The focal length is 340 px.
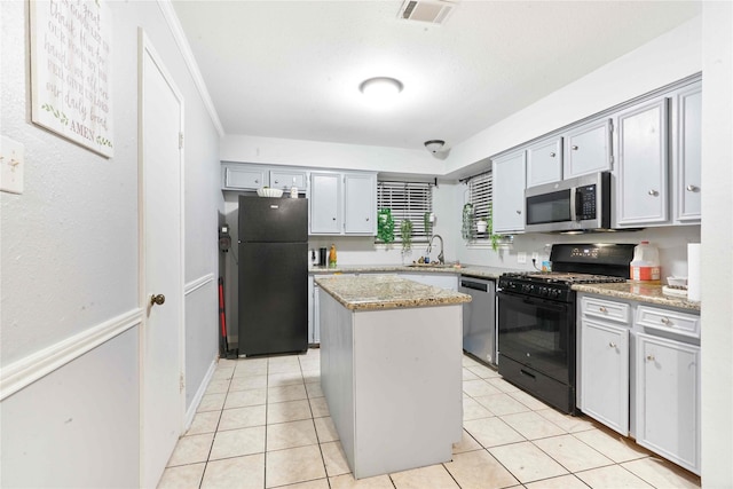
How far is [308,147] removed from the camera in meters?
4.25

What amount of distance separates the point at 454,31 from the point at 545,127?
4.59ft

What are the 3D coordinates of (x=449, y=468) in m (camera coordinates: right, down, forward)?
(0.45, 1.20, 1.84)

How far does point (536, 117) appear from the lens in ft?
10.3

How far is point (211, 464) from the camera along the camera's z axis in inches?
74.3

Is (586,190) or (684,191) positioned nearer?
(684,191)

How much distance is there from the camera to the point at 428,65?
251cm

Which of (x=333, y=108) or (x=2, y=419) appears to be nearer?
(x=2, y=419)

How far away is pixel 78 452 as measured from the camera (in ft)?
3.40

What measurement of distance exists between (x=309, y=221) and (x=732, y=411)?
3.72 metres

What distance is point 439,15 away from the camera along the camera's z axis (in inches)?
76.9

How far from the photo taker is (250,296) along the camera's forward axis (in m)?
3.64

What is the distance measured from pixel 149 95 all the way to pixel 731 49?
8.51 ft

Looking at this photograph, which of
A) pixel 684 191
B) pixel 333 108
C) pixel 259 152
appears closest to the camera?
pixel 684 191

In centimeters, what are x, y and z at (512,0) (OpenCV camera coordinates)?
(79, -133, 186)

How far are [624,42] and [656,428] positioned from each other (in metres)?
2.35

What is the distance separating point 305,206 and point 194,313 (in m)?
1.67

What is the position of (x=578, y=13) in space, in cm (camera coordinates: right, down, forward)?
(121, -132, 195)

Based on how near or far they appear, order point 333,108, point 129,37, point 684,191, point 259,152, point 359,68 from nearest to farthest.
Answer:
point 129,37
point 684,191
point 359,68
point 333,108
point 259,152

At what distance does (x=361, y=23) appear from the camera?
204 centimetres

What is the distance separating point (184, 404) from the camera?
2217mm

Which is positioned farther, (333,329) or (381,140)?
(381,140)

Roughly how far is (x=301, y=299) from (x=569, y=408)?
2.61 m
